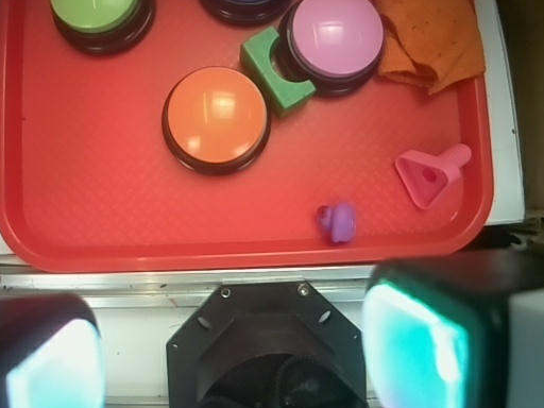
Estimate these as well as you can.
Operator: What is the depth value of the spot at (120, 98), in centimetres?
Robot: Approximately 28.0 cm
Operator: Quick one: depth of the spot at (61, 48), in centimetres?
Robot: Approximately 27.4 cm
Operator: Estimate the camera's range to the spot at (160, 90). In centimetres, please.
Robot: Approximately 28.4 cm
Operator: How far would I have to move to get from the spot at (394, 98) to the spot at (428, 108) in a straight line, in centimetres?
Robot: Approximately 3.2 cm
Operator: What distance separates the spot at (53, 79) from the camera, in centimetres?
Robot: Approximately 27.4 cm
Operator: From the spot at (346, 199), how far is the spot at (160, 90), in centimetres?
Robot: Approximately 18.1 cm
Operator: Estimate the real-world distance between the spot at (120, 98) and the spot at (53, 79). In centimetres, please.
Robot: Approximately 6.2 cm
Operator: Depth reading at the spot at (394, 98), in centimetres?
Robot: Approximately 30.6 cm
